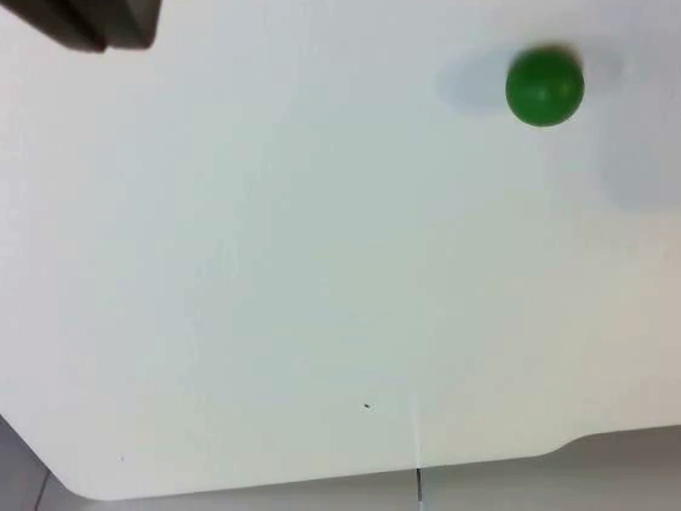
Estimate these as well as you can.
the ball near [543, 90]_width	45 mm
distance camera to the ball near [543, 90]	420 mm
